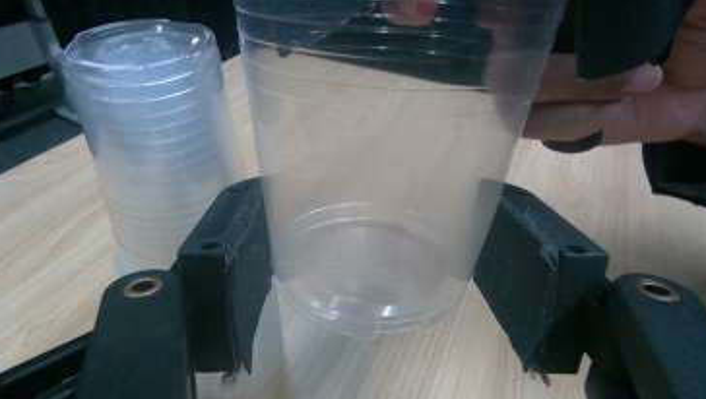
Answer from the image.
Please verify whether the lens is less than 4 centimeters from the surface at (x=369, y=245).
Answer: no
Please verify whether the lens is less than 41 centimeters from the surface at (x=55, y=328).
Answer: yes
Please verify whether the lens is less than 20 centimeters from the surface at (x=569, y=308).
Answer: yes
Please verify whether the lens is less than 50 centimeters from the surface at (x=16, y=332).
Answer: yes
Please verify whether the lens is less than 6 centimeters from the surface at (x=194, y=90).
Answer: no
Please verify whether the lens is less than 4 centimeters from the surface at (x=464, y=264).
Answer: no
